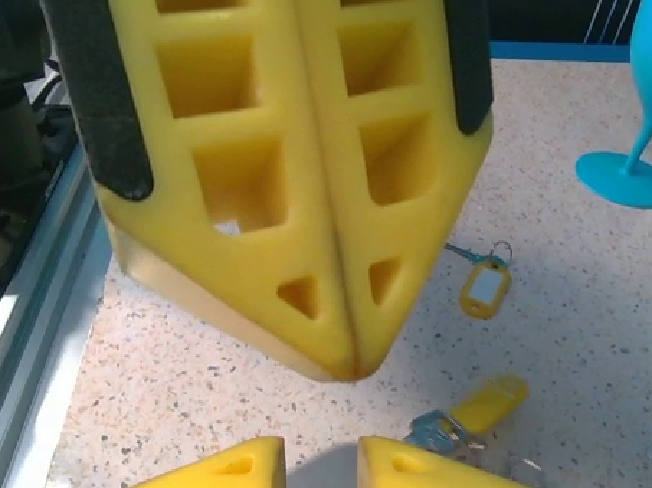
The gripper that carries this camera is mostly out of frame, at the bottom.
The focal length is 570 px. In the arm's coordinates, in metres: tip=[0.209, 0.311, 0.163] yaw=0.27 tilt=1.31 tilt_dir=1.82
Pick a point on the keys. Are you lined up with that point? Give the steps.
Keys: pixel (485, 406)
Where the gripper would land if lowered vertically: (321, 465)
Gap right in the picture ~ 0.095 m
Gap up in the picture ~ 0.115 m
Picture right, in the arm's axes = (cos(yaw), sin(yaw)) = (cos(0.27), sin(0.27)) = (0.964, 0.267)
Picture up, in the arm's axes = (-sin(yaw), cos(yaw)) = (-0.267, 0.964)
Move = gap right * picture right + gap up * picture up = 0.095 * (0.964, 0.267) + 0.115 * (-0.267, 0.964) = (0.061, 0.136) m
New position = tip + move = (0.209, 0.311) + (0.061, 0.136) = (0.270, 0.447) m
Distance to move = sqrt(0.061**2 + 0.136**2) = 0.149 m
Lined up (within 0.02 m)? 0.149 >= 0.02, so no
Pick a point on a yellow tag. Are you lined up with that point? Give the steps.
Yellow tag: pixel (480, 290)
Where the gripper would land if lowered vertically: (321, 465)
Gap right in the picture ~ 0.109 m
Gap up in the picture ~ 0.196 m
Picture right, in the arm's axes = (cos(yaw), sin(yaw)) = (cos(0.27), sin(0.27)) = (0.964, 0.267)
Picture up, in the arm's axes = (-sin(yaw), cos(yaw)) = (-0.267, 0.964)
Move = gap right * picture right + gap up * picture up = 0.109 * (0.964, 0.267) + 0.196 * (-0.267, 0.964) = (0.053, 0.218) m
New position = tip + move = (0.209, 0.311) + (0.053, 0.218) = (0.262, 0.529) m
Distance to move = sqrt(0.053**2 + 0.218**2) = 0.224 m
Lined up (within 0.02 m)? 0.224 >= 0.02, so no
